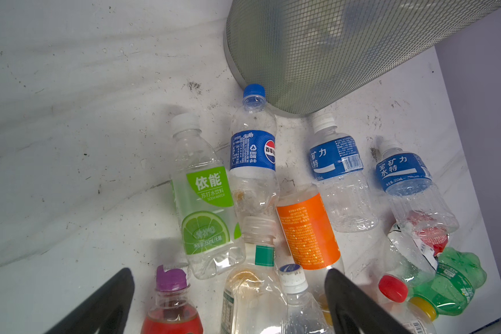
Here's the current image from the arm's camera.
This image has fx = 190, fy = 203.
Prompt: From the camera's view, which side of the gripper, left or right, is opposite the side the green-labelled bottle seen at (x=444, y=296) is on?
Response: left

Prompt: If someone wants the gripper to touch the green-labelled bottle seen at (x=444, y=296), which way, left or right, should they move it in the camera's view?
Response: right

